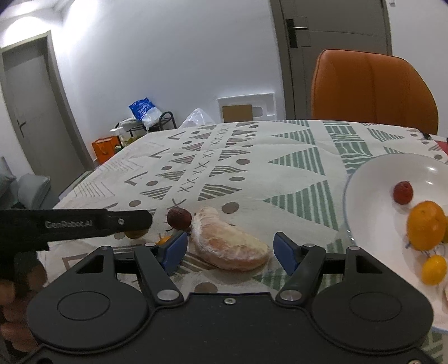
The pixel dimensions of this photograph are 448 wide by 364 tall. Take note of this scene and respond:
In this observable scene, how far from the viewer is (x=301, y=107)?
1.45 m

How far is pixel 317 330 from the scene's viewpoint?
41 mm

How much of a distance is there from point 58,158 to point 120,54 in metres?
1.42

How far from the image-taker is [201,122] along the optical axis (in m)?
1.54

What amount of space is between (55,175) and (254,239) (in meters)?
2.66

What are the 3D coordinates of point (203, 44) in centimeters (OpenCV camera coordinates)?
(-21.0, -109.5, 134.6)

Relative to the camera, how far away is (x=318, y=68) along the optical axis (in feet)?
1.64

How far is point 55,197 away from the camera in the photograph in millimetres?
1183

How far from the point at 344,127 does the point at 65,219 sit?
1.364ft

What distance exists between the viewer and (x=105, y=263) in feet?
0.23

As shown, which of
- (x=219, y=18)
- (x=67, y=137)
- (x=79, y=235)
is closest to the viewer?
(x=79, y=235)

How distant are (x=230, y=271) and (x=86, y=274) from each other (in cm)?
11.9

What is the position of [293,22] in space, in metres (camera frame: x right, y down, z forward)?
(0.443, -1.138, 1.079)

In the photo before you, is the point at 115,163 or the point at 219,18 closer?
the point at 115,163

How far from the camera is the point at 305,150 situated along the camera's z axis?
0.933ft

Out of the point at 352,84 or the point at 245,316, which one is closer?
the point at 245,316

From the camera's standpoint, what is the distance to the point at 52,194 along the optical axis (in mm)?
1152
